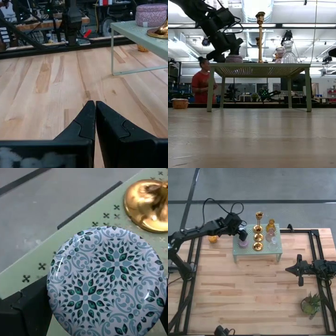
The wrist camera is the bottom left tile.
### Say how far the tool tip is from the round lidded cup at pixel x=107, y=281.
3.3 cm

